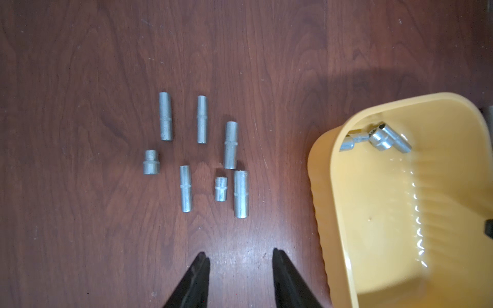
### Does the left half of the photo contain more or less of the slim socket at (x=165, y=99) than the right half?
More.

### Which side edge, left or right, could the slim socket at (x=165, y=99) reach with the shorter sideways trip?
Left.

